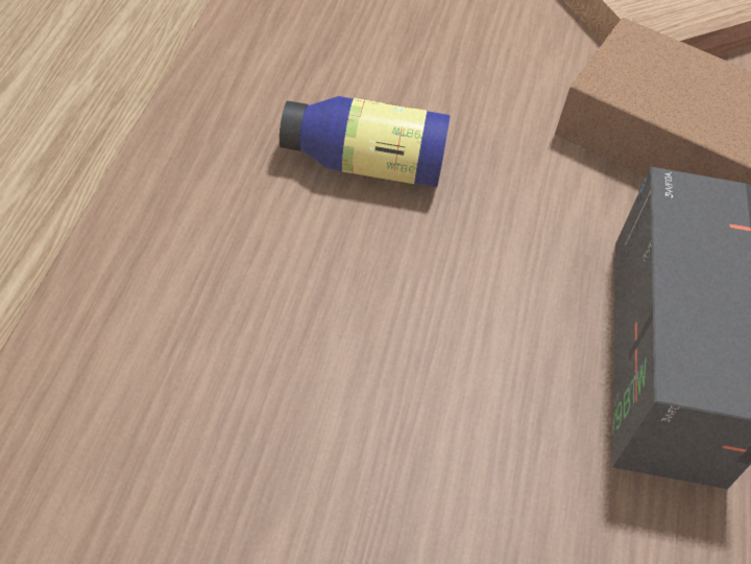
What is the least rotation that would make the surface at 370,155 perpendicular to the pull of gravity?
~70 deg
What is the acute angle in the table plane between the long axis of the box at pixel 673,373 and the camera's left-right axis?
~80 deg
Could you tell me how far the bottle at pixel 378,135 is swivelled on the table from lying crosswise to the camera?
~9 deg
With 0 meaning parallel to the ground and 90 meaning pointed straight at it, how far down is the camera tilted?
~53 deg
